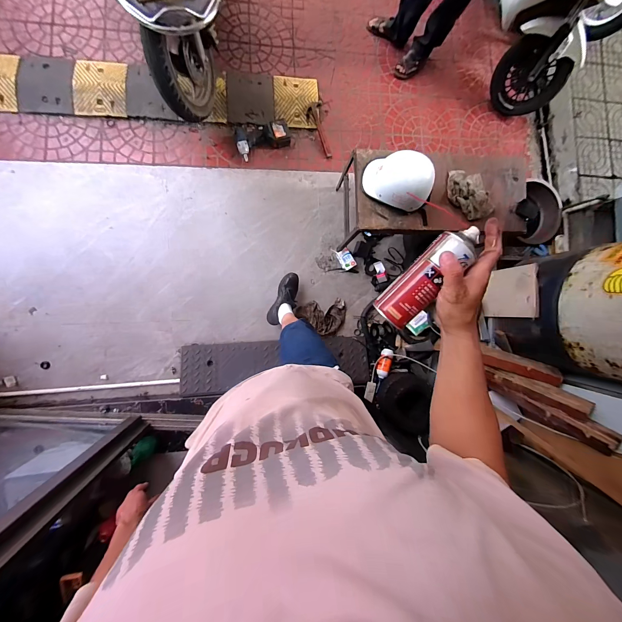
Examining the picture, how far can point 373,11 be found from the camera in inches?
64.28

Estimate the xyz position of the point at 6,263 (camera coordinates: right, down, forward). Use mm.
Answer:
(-1469, -228, 1333)

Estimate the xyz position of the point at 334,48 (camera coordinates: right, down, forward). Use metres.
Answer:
(0.135, -1.502, 1.580)

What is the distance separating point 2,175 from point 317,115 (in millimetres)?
1575

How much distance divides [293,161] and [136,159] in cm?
79.7

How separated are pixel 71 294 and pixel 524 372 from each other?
2.222 m

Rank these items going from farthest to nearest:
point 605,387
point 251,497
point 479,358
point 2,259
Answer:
point 2,259, point 605,387, point 479,358, point 251,497

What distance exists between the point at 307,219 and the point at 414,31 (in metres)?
1.255

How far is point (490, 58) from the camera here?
1.742 meters

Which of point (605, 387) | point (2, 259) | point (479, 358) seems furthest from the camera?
point (2, 259)

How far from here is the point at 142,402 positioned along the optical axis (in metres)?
1.361

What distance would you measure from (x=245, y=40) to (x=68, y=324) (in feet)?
5.862

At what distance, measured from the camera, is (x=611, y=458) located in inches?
40.69

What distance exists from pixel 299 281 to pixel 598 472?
1464mm

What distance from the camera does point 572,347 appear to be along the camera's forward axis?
1.094m

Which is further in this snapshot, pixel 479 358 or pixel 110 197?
pixel 110 197

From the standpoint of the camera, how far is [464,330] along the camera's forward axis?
412 millimetres

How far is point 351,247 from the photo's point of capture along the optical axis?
1.534 metres

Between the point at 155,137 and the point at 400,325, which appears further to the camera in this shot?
the point at 155,137

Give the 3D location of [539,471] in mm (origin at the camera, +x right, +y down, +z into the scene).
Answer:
(1046, 738, 1266)

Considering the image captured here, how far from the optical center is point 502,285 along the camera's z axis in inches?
51.32

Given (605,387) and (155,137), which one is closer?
(605,387)

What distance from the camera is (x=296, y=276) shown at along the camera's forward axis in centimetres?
145.5
